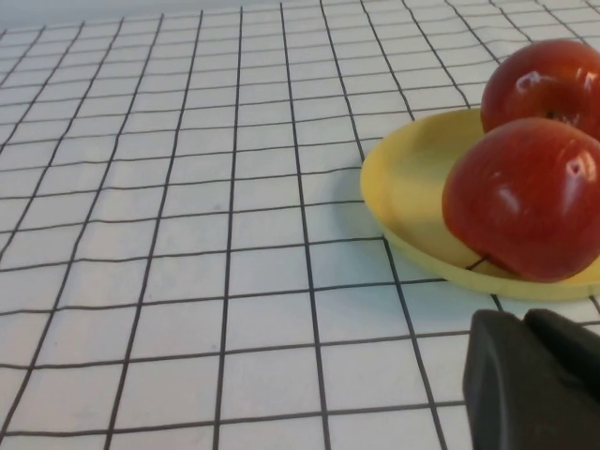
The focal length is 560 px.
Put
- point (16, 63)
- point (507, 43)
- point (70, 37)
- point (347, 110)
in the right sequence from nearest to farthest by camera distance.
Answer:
1. point (347, 110)
2. point (507, 43)
3. point (16, 63)
4. point (70, 37)

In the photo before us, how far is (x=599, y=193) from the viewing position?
0.244 m

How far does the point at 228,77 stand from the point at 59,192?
19.9 centimetres

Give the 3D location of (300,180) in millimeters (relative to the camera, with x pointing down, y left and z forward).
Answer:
(-36, -3, 387)

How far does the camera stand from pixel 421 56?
0.526 m

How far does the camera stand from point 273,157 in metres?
0.411

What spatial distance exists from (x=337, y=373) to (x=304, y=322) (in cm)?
3.5

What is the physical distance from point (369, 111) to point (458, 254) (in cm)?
18.1

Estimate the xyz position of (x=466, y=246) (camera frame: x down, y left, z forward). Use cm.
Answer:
(0.7, -8.7, 29.0)

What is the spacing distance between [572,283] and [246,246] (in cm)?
17.5

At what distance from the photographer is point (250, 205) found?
0.369 meters

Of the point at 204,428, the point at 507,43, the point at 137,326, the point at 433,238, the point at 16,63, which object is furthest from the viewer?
the point at 16,63

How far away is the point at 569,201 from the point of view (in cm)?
24.4

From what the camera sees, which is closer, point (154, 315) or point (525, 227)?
point (525, 227)

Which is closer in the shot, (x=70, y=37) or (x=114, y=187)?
(x=114, y=187)

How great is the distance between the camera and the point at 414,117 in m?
0.440

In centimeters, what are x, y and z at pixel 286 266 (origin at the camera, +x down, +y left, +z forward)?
(2.0, 0.6, 32.1)

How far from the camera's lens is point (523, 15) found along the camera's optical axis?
0.579 meters

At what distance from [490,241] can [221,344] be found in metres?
0.139

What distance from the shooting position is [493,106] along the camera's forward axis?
34.3 centimetres

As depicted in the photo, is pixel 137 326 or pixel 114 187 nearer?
pixel 137 326

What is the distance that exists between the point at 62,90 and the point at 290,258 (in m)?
0.329

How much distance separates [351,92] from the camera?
481 millimetres
